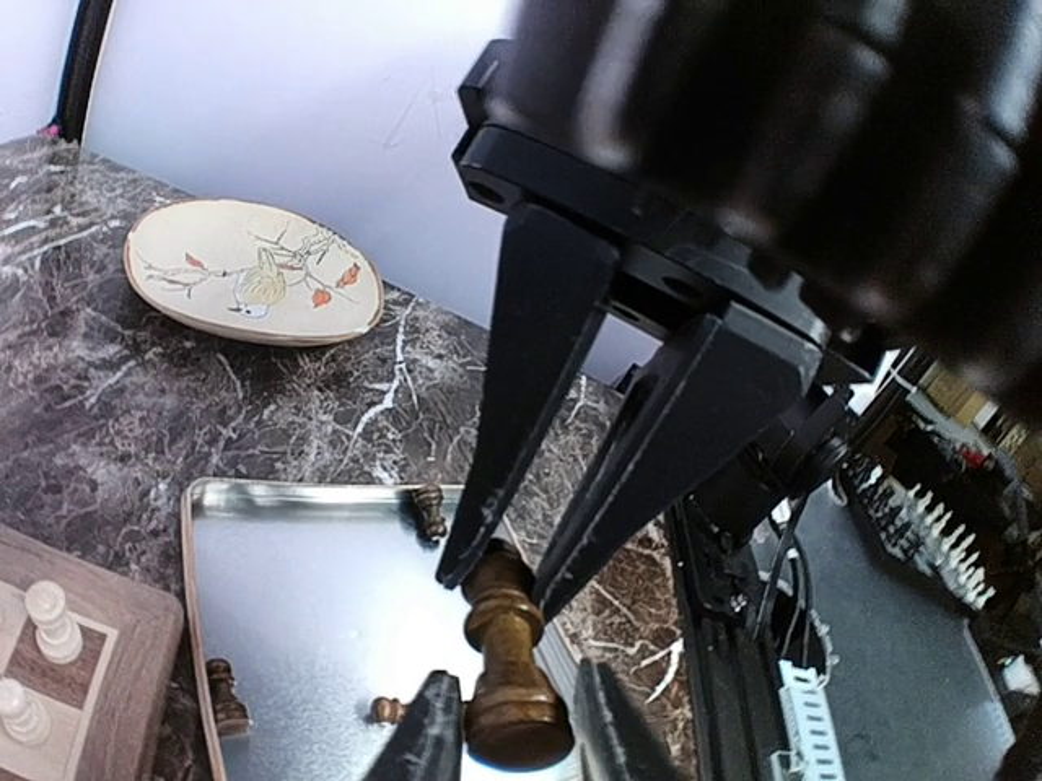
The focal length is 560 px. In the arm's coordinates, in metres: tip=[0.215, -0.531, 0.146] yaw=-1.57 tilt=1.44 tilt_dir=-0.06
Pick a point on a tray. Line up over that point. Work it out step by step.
Tray: at (313, 589)
Spot straight below the gripper: (520, 688)
Error right in the picture ≈ -0.037 m
Error up in the picture ≈ 0.096 m
Picture right, in the arm's axes = (cos(yaw), sin(yaw)) = (cos(-1.57), sin(-1.57)) = (0.001, -1.000)
Picture up, in the arm's axes = (-sin(yaw), cos(yaw)) = (1.000, 0.001)
Move = error right × picture right + error up × picture up = -0.037 × (0.001, -1.000) + 0.096 × (1.000, 0.001) = (0.096, 0.037) m
Goal = tip + move = (0.215, -0.531) + (0.096, 0.037) = (0.311, -0.494) m
Length of the move = √(0.096² + 0.037²) = 0.103 m
Lined up to begin with (within 0.02 m)? 0.103 ≥ 0.02, so no
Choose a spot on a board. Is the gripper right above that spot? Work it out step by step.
Board: at (103, 700)
Spot straight below the gripper: (520, 688)
Error right in the picture ≈ -0.095 m
Error up in the picture ≈ 0.005 m, ignoring height (the point only appears below the landing spot because of the viewpoint)
Picture right, in the arm's axes = (cos(yaw), sin(yaw)) = (cos(-1.57), sin(-1.57)) = (0.001, -1.000)
Picture up, in the arm's axes = (-sin(yaw), cos(yaw)) = (1.000, 0.001)
Move = error right × picture right + error up × picture up = -0.095 × (0.001, -1.000) + 0.005 × (1.000, 0.001) = (0.005, 0.095) m
Goal = tip + move = (0.215, -0.531) + (0.005, 0.095) = (0.220, -0.436) m
Length of the move = √(0.005² + 0.095²) = 0.095 m
Lined up (within 0.02 m)? 0.095 ≥ 0.02, so no
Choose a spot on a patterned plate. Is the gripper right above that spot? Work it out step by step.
Patterned plate: at (248, 272)
Spot straight below the gripper: (520, 688)
Error right in the picture ≈ -0.162 m
Error up in the picture ≈ 0.312 m
Picture right, in the arm's axes = (cos(yaw), sin(yaw)) = (cos(-1.57), sin(-1.57)) = (0.001, -1.000)
Picture up, in the arm's axes = (-sin(yaw), cos(yaw)) = (1.000, 0.001)
Move = error right × picture right + error up × picture up = -0.162 × (0.001, -1.000) + 0.312 × (1.000, 0.001) = (0.312, 0.162) m
Goal = tip + move = (0.215, -0.531) + (0.312, 0.162) = (0.527, -0.369) m
Length of the move = √(0.312² + 0.162²) = 0.352 m
Lined up (within 0.02 m)? 0.352 ≥ 0.02, so no
